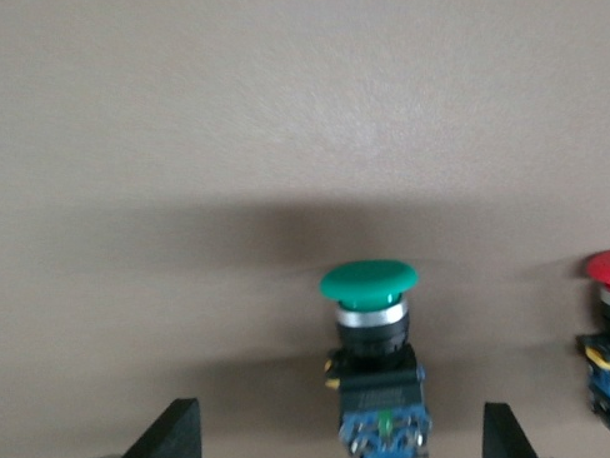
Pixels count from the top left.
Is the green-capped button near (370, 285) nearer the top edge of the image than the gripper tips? Yes.
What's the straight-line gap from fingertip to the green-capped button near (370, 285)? Close to 5.1cm.
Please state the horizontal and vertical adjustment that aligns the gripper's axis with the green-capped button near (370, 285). Move the gripper 0.8cm to the right and 3.7cm up.
